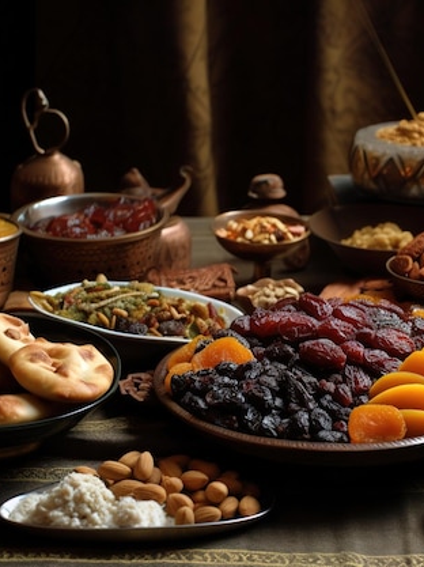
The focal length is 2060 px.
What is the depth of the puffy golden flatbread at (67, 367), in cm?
170.7
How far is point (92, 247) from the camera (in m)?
2.076
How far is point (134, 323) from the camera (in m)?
1.885
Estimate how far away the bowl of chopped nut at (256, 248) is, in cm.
215.9
